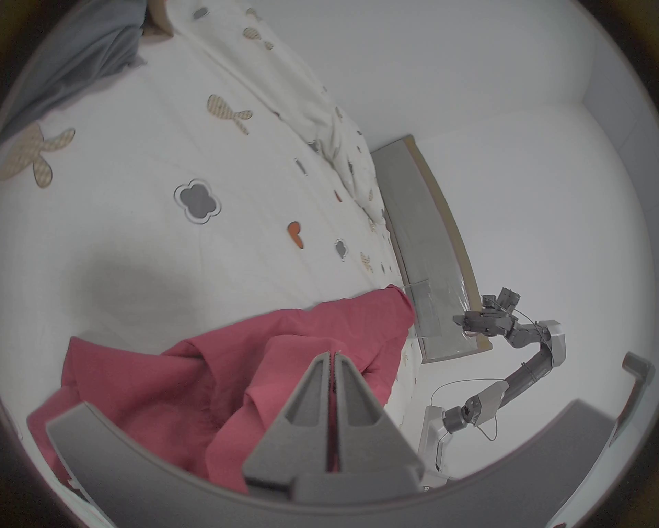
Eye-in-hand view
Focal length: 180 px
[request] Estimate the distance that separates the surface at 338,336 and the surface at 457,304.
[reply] 95.3 cm
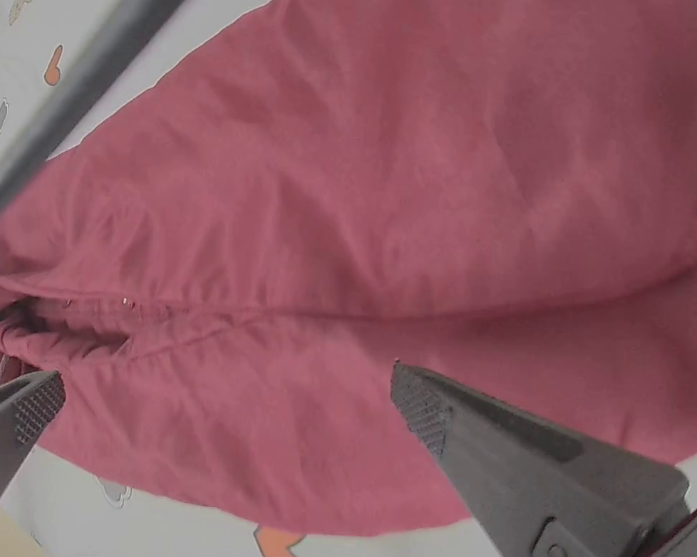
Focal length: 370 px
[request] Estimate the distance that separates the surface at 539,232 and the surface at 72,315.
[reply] 25.4 cm
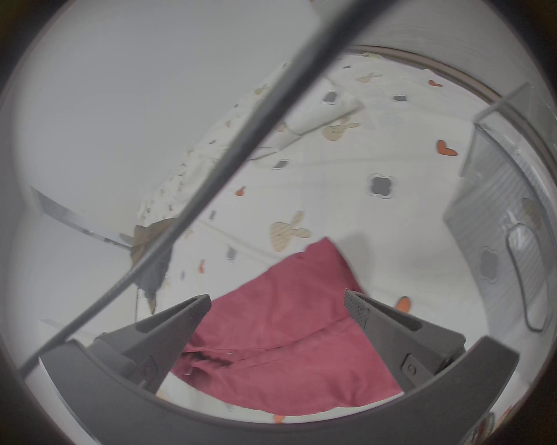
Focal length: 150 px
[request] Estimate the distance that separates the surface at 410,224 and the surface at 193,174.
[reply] 69.0 cm
